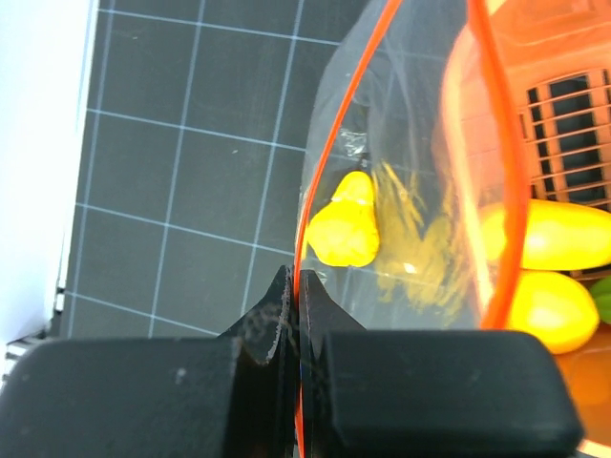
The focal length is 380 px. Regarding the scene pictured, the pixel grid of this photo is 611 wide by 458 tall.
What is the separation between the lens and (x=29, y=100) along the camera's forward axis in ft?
1.330

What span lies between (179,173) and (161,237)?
74mm

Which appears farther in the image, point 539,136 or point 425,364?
point 539,136

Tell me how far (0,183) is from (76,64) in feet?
0.507

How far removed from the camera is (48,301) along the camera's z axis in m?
0.470

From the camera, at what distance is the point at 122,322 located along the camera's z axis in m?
0.436

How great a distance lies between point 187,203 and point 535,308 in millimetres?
341

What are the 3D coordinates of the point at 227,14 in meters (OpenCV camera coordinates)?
(-0.081, -0.222, 0.380)

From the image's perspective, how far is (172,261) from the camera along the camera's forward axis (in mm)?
418

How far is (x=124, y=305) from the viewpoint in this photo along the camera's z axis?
0.434 m

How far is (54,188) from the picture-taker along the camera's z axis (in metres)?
0.434

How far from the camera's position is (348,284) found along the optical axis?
0.390 meters

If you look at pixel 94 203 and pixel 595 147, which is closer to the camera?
pixel 595 147

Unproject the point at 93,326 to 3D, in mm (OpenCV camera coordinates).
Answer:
(-255, 114, 443)

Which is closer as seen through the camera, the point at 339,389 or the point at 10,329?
the point at 339,389

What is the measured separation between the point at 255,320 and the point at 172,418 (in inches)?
2.44

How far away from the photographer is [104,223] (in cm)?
42.7
